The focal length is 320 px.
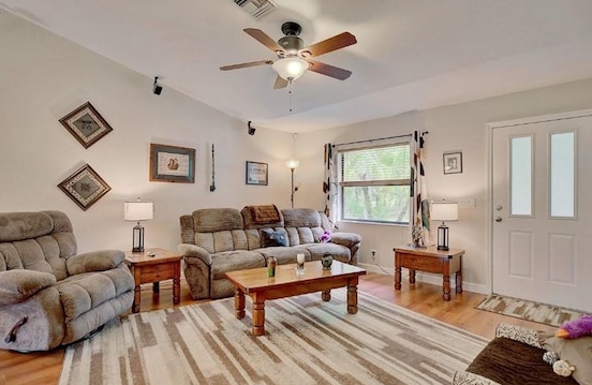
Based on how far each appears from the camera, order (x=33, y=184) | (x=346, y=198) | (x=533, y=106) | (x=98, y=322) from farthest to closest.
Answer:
(x=346, y=198) → (x=533, y=106) → (x=33, y=184) → (x=98, y=322)

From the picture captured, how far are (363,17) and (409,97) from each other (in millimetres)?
1761

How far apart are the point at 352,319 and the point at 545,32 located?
2.91 meters

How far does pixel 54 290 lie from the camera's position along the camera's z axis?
2255 mm

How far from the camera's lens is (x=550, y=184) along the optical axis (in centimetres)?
363

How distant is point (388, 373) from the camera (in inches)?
84.7

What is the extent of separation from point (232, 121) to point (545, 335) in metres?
4.50

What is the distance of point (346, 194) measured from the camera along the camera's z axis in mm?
5577

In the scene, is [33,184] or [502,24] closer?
[502,24]

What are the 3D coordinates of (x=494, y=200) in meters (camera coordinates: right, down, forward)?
(2.41, 0.09, 4.00)

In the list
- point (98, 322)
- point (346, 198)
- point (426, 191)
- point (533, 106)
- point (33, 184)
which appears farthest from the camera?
point (346, 198)

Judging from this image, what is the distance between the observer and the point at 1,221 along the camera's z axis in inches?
100

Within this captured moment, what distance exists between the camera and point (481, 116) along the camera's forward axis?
13.4 ft

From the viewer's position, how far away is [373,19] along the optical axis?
2.61 metres

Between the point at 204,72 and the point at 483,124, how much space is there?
3.49 m

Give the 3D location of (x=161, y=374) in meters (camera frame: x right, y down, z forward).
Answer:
(-0.89, 1.20, 2.05)

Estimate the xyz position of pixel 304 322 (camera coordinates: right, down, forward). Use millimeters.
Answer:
(68, 1219, 2982)

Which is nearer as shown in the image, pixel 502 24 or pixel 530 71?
pixel 502 24

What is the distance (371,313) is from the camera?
3.24m

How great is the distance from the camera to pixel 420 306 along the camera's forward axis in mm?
3527

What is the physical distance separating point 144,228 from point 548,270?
479 centimetres

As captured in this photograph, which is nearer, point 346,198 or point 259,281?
point 259,281

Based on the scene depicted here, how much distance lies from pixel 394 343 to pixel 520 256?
2.26m
